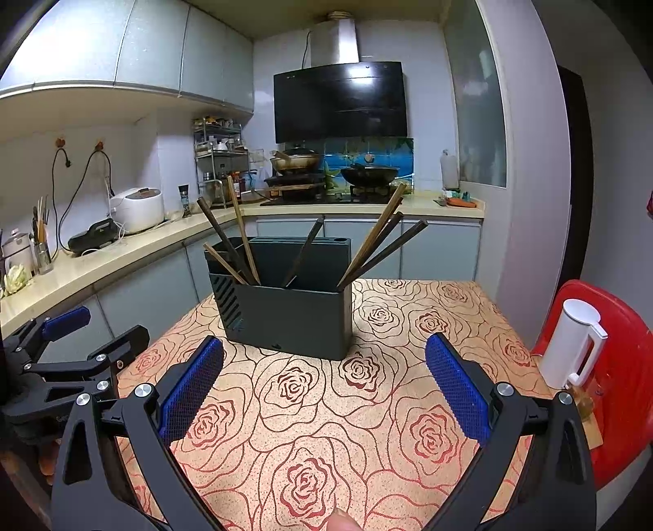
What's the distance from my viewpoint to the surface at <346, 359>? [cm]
35.3 cm
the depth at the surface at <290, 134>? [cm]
145.5 cm
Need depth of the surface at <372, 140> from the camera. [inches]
57.4 in
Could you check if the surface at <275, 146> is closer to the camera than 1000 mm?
no
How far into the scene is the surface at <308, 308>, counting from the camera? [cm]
32.5 cm
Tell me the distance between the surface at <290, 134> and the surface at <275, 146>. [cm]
20.9 cm
